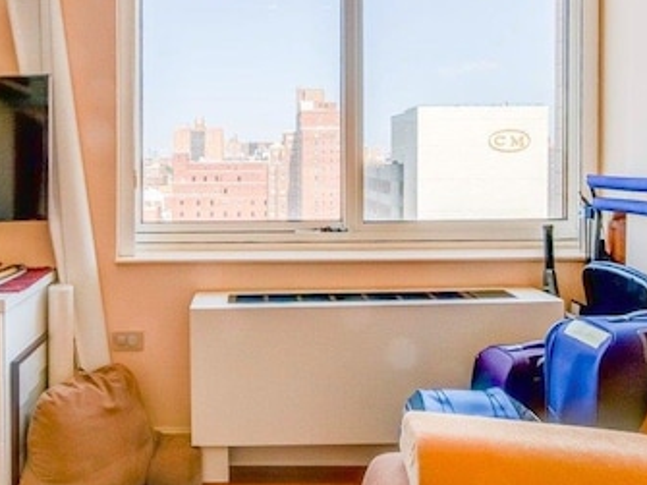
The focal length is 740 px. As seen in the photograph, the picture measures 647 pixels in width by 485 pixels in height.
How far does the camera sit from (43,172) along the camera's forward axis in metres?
2.69

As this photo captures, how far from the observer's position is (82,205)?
2.79 metres

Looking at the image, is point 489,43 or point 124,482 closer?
point 124,482

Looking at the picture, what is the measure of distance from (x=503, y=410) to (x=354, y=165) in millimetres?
1287

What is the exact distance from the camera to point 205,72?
304 centimetres

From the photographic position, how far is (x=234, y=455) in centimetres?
284

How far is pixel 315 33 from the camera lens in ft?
10.0

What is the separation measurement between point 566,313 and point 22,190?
2.12 metres

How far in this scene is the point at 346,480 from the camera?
276cm

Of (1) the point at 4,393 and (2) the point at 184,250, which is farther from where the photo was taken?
(2) the point at 184,250

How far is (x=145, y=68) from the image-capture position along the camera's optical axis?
9.87 ft

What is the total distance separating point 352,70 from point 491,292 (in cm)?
105

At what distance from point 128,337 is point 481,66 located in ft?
5.93

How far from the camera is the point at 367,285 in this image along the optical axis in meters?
2.94

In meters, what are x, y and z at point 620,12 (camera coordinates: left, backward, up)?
(-1.14, -2.87, 0.89)

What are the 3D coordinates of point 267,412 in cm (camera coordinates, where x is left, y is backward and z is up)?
(20, -268, -61)

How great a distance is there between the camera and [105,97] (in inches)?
112

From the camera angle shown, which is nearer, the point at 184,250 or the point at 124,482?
the point at 124,482

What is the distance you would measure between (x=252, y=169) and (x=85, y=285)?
81 centimetres

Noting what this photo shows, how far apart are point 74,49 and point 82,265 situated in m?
0.83

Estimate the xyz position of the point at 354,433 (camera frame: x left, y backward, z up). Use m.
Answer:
(-0.11, -2.71, -0.70)
